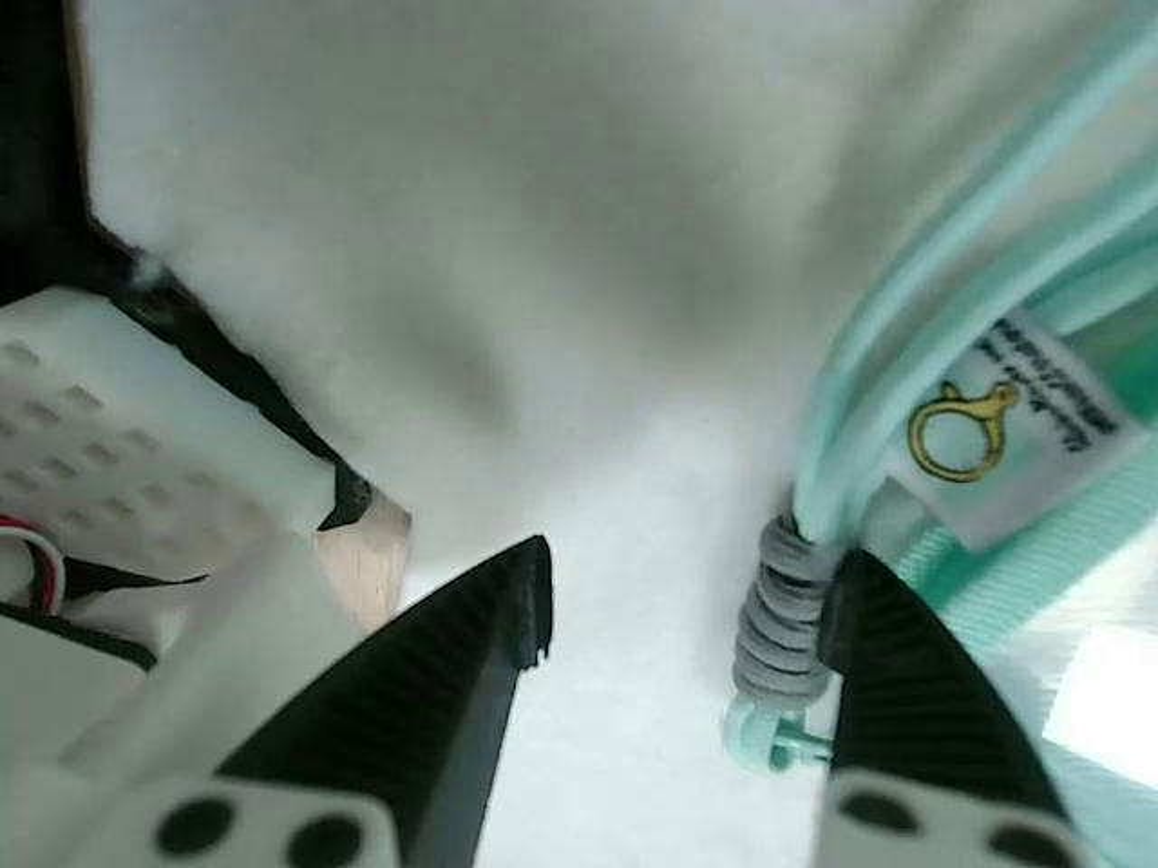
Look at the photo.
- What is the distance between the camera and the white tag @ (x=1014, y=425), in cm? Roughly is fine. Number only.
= 12
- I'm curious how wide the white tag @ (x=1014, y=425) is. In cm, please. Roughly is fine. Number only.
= 3
